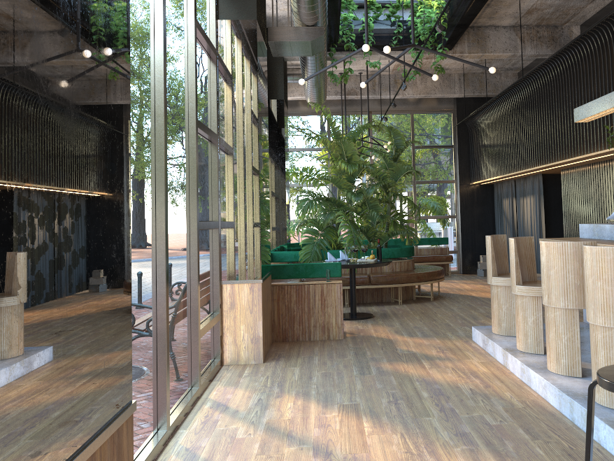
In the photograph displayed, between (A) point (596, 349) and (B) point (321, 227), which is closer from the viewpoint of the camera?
(A) point (596, 349)

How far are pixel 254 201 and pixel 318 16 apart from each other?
2226mm

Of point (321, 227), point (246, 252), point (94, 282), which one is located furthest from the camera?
point (321, 227)

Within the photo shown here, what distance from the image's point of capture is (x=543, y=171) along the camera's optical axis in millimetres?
10103

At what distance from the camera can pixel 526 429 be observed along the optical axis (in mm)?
3822

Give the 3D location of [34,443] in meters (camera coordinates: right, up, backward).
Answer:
(-0.56, -0.44, -1.39)

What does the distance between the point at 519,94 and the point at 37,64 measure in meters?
9.83

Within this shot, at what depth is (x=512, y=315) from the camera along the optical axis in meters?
5.93

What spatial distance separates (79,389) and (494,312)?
509 cm

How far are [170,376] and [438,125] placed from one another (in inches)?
435

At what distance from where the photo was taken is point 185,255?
4.80 m

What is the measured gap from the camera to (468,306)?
8965 millimetres

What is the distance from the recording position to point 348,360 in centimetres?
592

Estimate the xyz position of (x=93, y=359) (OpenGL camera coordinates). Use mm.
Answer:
(-554, -335, -1715)

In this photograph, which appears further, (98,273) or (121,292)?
(121,292)

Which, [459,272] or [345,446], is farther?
[459,272]

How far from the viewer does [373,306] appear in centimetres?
938

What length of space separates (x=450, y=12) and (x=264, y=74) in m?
3.16

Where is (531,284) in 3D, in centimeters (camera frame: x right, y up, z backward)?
(195, -47, -527)

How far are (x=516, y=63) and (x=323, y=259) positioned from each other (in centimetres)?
613

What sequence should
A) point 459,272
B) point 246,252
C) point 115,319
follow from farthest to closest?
point 459,272 > point 246,252 > point 115,319

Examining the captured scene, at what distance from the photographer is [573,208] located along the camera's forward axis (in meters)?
9.33

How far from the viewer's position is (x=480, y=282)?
12122 millimetres
